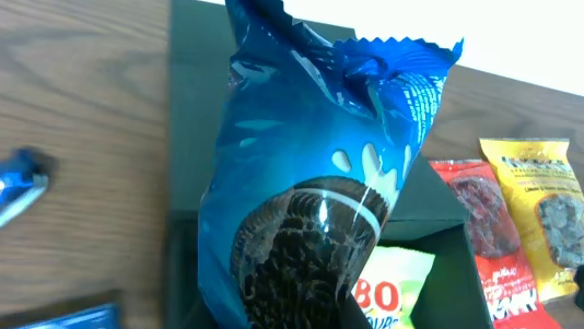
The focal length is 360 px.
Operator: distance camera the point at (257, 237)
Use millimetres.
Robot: roughly 70 mm
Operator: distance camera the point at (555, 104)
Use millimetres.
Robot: roughly 495 mm
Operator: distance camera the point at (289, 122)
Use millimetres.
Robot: roughly 74 mm
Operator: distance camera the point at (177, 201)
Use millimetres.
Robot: roughly 182 mm
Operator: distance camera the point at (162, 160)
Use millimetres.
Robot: roughly 270 mm
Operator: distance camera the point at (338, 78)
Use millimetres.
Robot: roughly 78 mm
